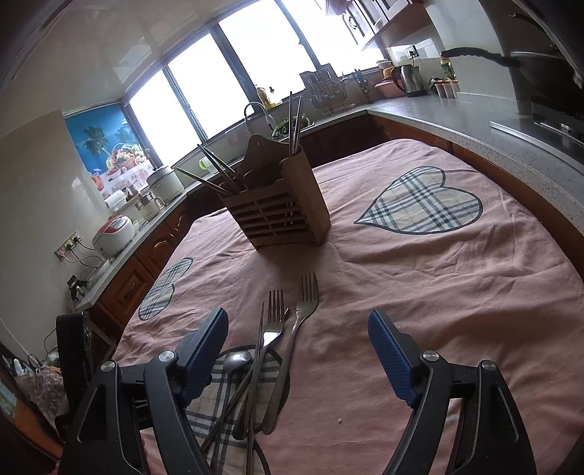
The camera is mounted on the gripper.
Figure out whether the spot at pixel 175,244 or the spot at pixel 353,426 is nearer the camera. Tell me briefly.
The nearer one is the spot at pixel 353,426.

From where the camera sits, does the spot at pixel 224,192 lie nearer than the spot at pixel 188,268? Yes or no?
yes

What's the depth of the spot at pixel 235,409 in this frame in inches? Tell me briefly.
Maybe 7.1 inches.

how far between the spot at pixel 299,331 and the spot at pixel 235,409
Answer in inches. Tell me briefly.
Straight line: 4.3 inches.

How far away from the viewer does the spot at pixel 464,138 sit in inches? Tell me briefly.
About 12.1 inches from the camera.

Could you estimate how far the spot at pixel 299,331 is from the camera in inches? Tell me briefly.
The depth is 9.0 inches.

